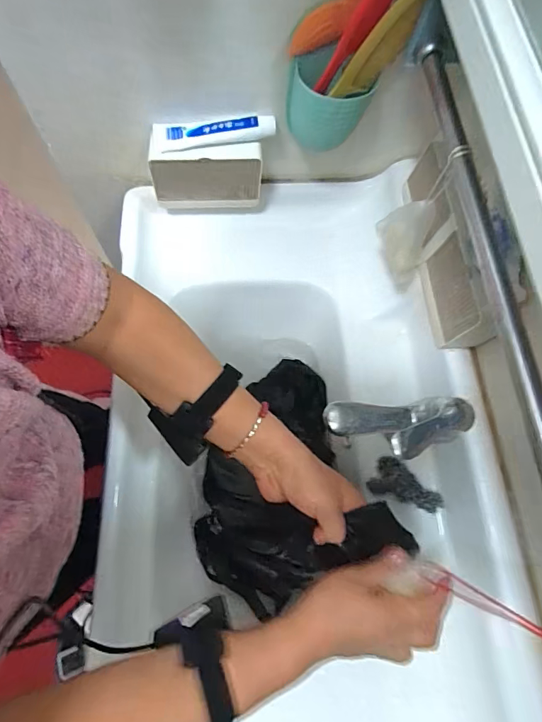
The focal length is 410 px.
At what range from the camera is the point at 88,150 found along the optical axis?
55.7 centimetres

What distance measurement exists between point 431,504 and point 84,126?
68.1 cm

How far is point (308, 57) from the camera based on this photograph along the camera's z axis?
1.524 ft

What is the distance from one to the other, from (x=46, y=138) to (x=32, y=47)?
0.130 m

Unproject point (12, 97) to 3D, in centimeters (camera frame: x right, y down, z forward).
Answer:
(-33.8, -34.5, 46.7)

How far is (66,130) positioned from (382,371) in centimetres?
59.9

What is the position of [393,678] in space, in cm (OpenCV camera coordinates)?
(13.4, 35.7, 53.2)

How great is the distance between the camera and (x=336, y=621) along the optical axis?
0.368m

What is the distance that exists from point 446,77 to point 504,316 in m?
0.285

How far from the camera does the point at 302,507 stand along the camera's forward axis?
39.5 centimetres

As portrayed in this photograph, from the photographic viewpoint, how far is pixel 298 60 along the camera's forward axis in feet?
1.541

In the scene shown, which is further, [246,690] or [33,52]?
[33,52]

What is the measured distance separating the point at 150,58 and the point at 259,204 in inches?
10.60

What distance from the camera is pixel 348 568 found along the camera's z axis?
400 mm

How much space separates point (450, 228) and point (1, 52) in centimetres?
57.2

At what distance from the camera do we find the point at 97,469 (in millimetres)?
956

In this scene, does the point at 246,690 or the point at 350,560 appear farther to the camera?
the point at 350,560

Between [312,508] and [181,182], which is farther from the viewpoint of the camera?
[181,182]

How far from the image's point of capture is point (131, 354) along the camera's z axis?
36.5 centimetres

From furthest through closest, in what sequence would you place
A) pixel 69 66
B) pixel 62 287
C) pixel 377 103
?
pixel 377 103 > pixel 69 66 > pixel 62 287

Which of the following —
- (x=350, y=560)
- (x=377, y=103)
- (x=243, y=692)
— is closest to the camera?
(x=243, y=692)

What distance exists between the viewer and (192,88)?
0.494 meters

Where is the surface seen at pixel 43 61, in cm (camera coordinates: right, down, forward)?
(-27.6, -36.4, 43.4)
